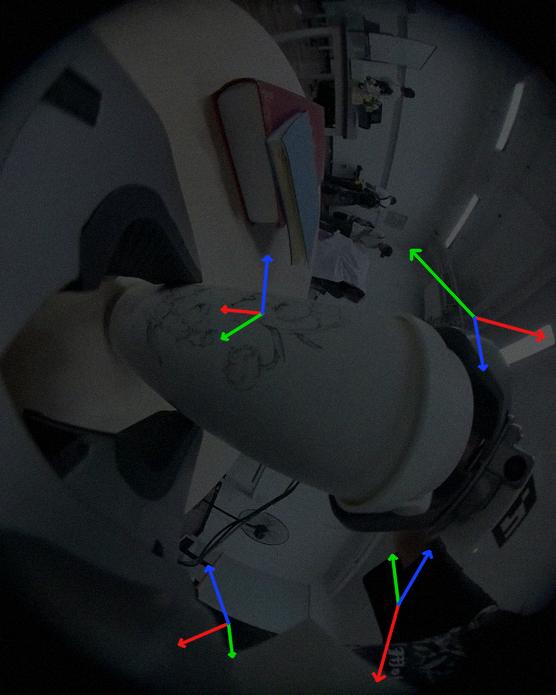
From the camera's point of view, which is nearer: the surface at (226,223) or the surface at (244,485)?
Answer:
surface at (226,223)
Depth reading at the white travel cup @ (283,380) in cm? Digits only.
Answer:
4.1
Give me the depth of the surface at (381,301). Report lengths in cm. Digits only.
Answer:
324.3
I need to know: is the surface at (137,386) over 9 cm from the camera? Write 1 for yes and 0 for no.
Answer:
1
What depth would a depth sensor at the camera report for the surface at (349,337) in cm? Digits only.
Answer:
4.2
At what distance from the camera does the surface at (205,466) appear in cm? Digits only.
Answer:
29.0
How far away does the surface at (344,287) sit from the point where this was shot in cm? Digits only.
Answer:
90.2
